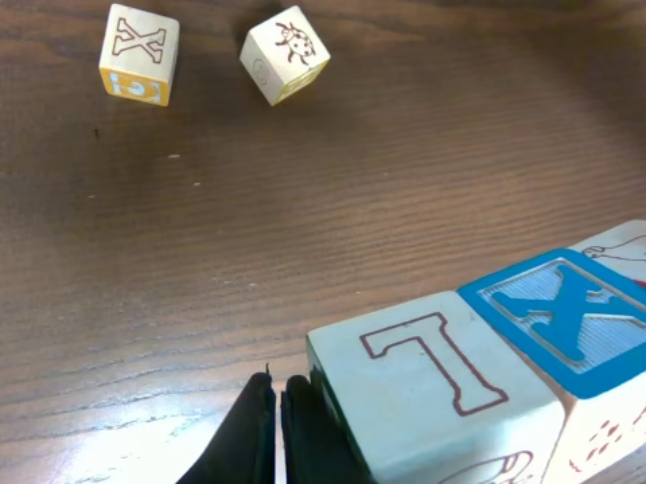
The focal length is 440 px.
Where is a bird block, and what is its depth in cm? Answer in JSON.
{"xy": [283, 55], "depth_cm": 20.5}
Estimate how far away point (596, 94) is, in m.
0.294
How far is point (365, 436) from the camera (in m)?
0.063
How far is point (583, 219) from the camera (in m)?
0.283
